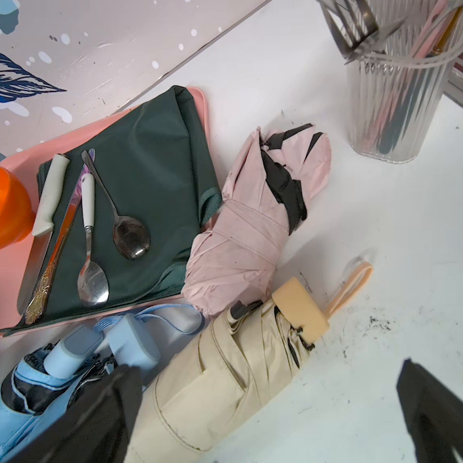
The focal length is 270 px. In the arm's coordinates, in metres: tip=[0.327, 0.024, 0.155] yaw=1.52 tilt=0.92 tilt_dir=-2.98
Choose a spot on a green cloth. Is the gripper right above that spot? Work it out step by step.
Green cloth: at (154, 160)
Spot straight below the gripper: (316, 364)
Gap right in the picture ≈ -0.182 m
Gap up in the picture ≈ 0.211 m
Picture right, in the arm's axes = (cos(yaw), sin(yaw)) = (cos(1.52), sin(1.52)) = (0.051, 0.999)
Picture up, in the arm's axes = (-sin(yaw), cos(yaw)) = (-0.999, 0.051)
Move = gap right × picture right + gap up × picture up = -0.182 × (0.051, 0.999) + 0.211 × (-0.999, 0.051) = (-0.220, -0.171) m
Goal = tip + move = (0.327, 0.024) + (-0.220, -0.171) = (0.107, -0.147) m
Length of the move = √((-0.220)² + (-0.171)²) = 0.279 m
Lined up (within 0.02 m)? 0.279 ≥ 0.02, so no
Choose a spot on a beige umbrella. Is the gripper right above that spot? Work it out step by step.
Beige umbrella: at (247, 355)
Spot straight below the gripper: (316, 364)
Gap right in the picture ≈ -0.040 m
Gap up in the picture ≈ 0.007 m
Picture right, in the arm's axes = (cos(yaw), sin(yaw)) = (cos(1.52), sin(1.52)) = (0.051, 0.999)
Picture up, in the arm's axes = (-sin(yaw), cos(yaw)) = (-0.999, 0.051)
Move = gap right × picture right + gap up × picture up = -0.040 × (0.051, 0.999) + 0.007 × (-0.999, 0.051) = (-0.009, -0.040) m
Goal = tip + move = (0.327, 0.024) + (-0.009, -0.040) = (0.318, -0.016) m
Length of the move = √((-0.009)² + (-0.040)²) = 0.041 m
Lined up (within 0.02 m)? 0.041 ≥ 0.02, so no
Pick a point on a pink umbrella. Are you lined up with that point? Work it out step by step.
Pink umbrella: at (279, 171)
Spot straight below the gripper: (316, 364)
Gap right in the picture ≈ -0.012 m
Gap up in the picture ≈ 0.138 m
Picture right, in the arm's axes = (cos(yaw), sin(yaw)) = (cos(1.52), sin(1.52)) = (0.051, 0.999)
Picture up, in the arm's axes = (-sin(yaw), cos(yaw)) = (-0.999, 0.051)
Move = gap right × picture right + gap up × picture up = -0.012 × (0.051, 0.999) + 0.138 × (-0.999, 0.051) = (-0.138, -0.005) m
Goal = tip + move = (0.327, 0.024) + (-0.138, -0.005) = (0.189, 0.019) m
Length of the move = √((-0.138)² + (-0.005)²) = 0.138 m
Lined up (within 0.02 m)? 0.138 ≥ 0.02, so no
